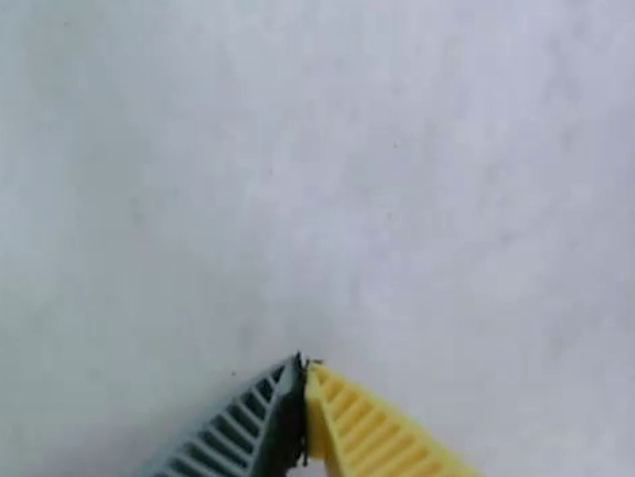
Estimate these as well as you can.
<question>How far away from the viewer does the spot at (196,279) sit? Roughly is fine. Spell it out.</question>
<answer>one hundred forty-four millimetres</answer>
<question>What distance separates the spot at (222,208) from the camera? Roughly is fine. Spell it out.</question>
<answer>one hundred forty-six millimetres</answer>
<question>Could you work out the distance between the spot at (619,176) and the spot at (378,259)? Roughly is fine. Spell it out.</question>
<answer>fifty-seven millimetres</answer>
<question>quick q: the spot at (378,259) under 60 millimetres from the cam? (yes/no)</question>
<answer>no</answer>
